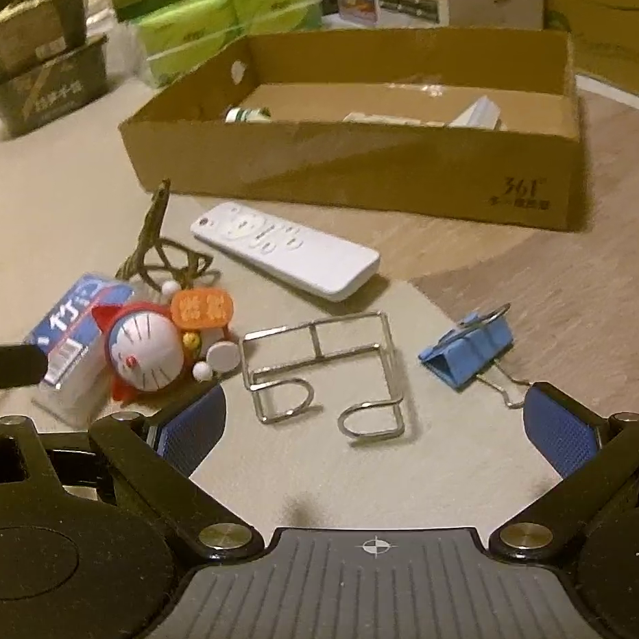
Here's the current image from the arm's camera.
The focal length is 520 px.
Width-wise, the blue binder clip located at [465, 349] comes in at 1.0 in.
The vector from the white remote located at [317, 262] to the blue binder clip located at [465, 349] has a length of 3.8 in.
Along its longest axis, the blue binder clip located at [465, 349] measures 1.7 in.
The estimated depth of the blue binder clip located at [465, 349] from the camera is 9.2 in.
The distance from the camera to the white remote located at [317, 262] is 11.0 in.
